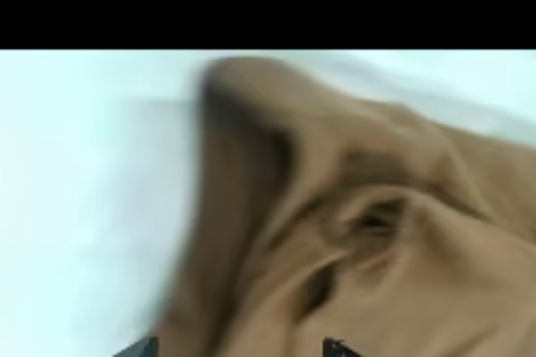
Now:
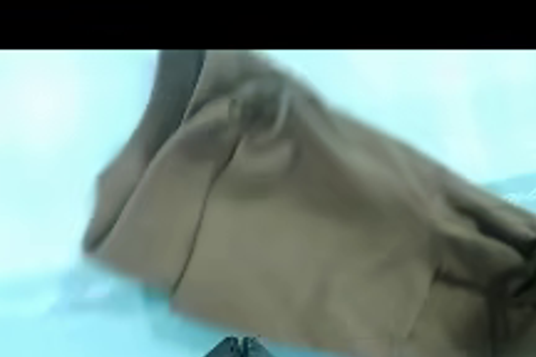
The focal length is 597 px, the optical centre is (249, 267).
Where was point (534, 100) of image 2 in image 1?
out of view
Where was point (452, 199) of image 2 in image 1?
out of view
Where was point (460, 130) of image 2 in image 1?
out of view
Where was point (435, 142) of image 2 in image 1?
out of view
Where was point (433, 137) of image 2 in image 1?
out of view
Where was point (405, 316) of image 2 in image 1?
out of view
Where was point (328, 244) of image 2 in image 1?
out of view
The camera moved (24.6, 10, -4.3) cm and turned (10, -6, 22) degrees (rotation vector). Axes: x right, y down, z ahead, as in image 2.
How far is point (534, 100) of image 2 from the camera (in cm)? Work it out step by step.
In image 1: out of view, so can't triangulate
Depth by eye ≈ 52.3 cm
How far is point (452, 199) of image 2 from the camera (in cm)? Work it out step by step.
In image 1: out of view, so can't triangulate
Depth by eye ≈ 46.7 cm
